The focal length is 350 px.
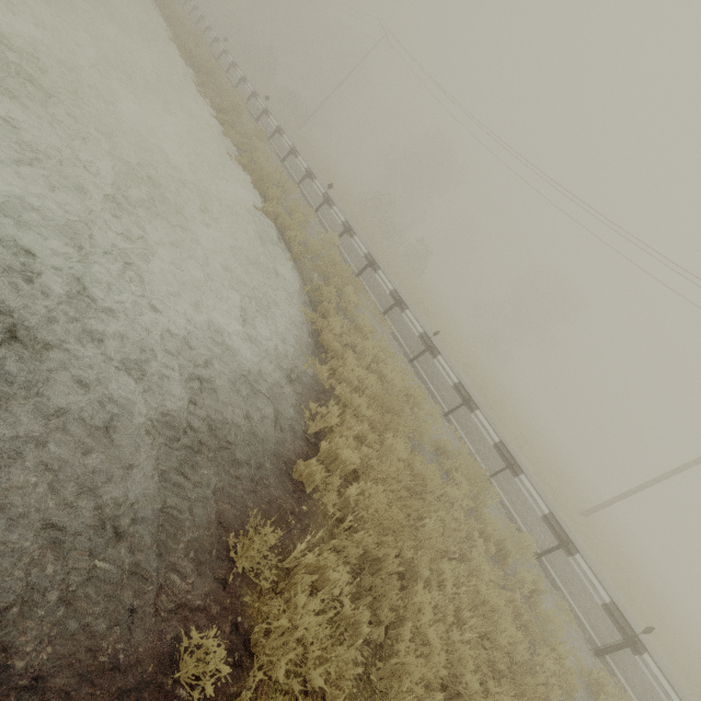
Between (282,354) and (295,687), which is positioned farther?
(282,354)

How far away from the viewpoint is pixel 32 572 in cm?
208

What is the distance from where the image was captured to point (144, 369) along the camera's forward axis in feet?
12.0

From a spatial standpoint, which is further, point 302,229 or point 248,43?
point 248,43

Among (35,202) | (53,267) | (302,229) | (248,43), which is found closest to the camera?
(53,267)

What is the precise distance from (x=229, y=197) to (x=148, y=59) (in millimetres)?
7962

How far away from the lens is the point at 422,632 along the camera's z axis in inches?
145

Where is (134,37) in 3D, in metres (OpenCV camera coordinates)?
(-7.92, -11.45, 12.83)

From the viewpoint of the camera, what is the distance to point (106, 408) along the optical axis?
10.1 ft

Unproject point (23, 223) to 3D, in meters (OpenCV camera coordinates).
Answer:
(-3.49, -1.35, 3.74)

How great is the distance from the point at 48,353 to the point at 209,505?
1924mm

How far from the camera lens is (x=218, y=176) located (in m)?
9.98

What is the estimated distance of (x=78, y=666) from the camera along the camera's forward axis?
1.97m

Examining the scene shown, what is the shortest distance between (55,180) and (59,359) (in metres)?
3.06

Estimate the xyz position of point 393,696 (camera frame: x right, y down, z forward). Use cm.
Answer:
(36, 289, 293)

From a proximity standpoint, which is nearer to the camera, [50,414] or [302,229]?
[50,414]

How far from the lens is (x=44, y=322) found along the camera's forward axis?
3176 mm

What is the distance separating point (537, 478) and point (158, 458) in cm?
1759

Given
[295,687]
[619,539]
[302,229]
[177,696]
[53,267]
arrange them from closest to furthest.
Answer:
[177,696] → [295,687] → [53,267] → [302,229] → [619,539]

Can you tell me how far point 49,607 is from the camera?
2.04m

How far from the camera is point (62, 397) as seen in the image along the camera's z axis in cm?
288
